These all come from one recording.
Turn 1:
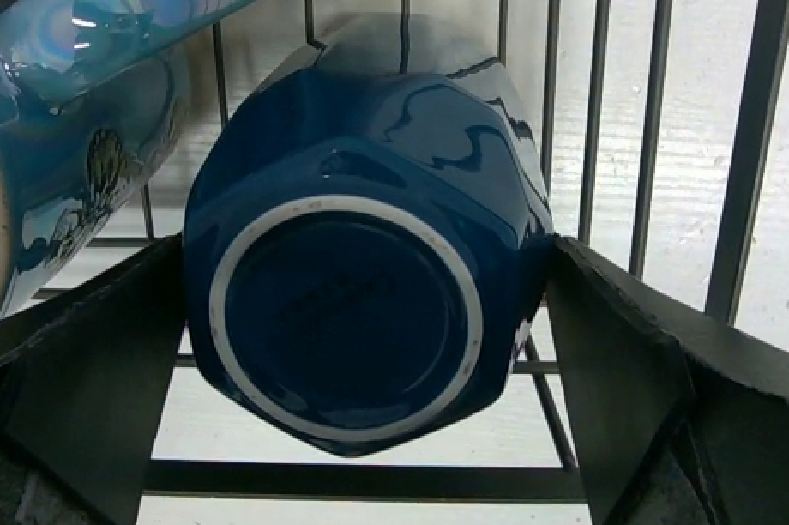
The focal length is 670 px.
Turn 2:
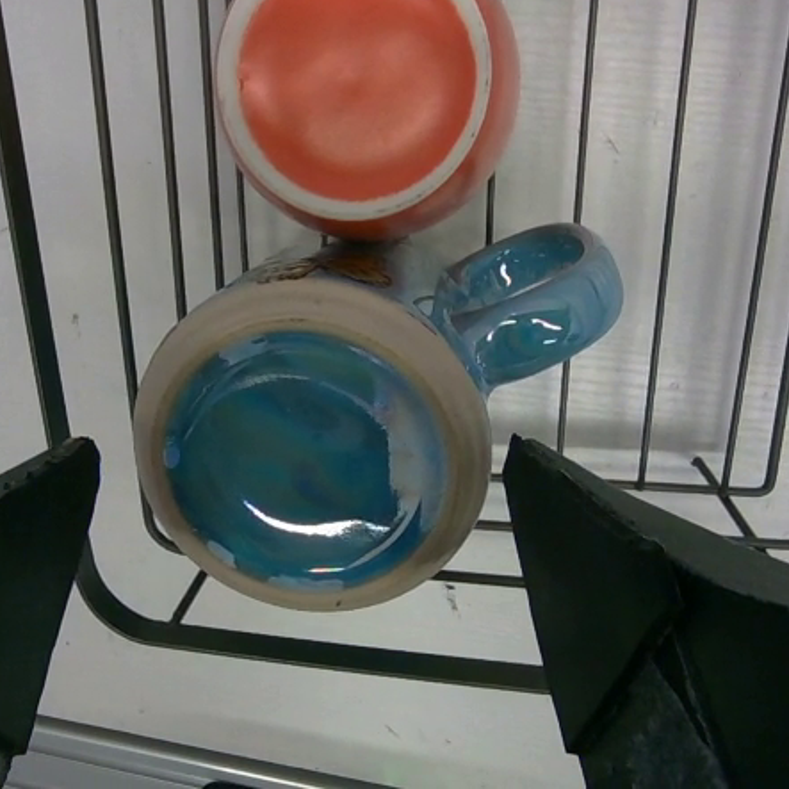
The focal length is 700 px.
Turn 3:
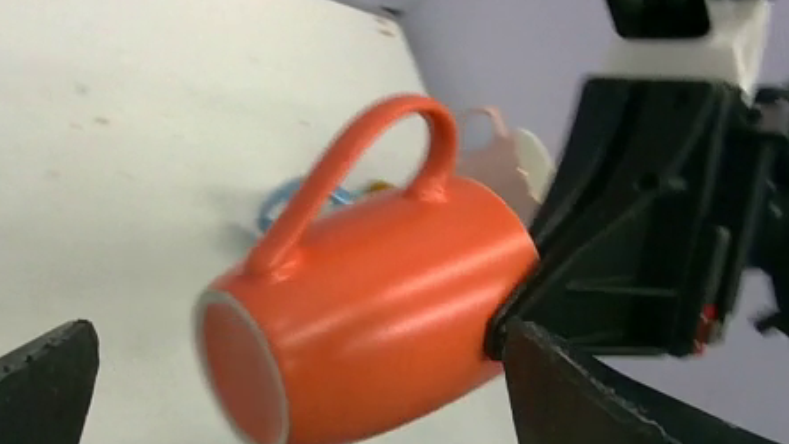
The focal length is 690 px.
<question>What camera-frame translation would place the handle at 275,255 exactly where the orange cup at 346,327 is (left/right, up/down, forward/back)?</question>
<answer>Right by 21 mm, down by 21 mm, back by 4 mm.</answer>
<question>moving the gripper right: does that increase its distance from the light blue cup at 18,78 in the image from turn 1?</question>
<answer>Yes.</answer>
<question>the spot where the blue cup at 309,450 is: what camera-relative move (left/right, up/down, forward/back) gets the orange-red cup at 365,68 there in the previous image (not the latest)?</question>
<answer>Left by 12 mm, down by 79 mm, forward by 14 mm.</answer>
